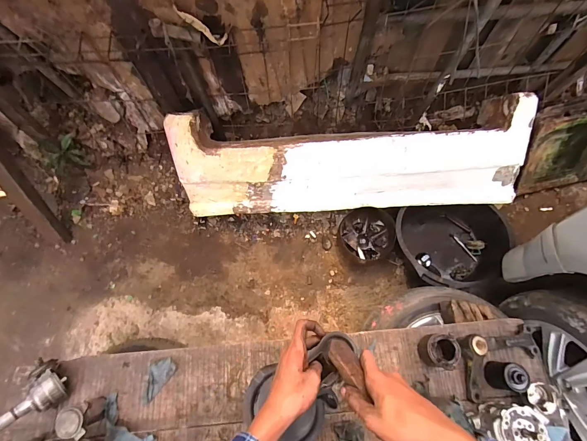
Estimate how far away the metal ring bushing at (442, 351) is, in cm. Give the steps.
Endpoints: (417, 351), (461, 351)
Real size ≈ 10.4 cm
Size in the image = 461 - 417 = 44 px
Focal length ≈ 310 px
Distance from the camera = focal length × real size / size in the image = 310 × 10.4 / 44 = 73.3 cm
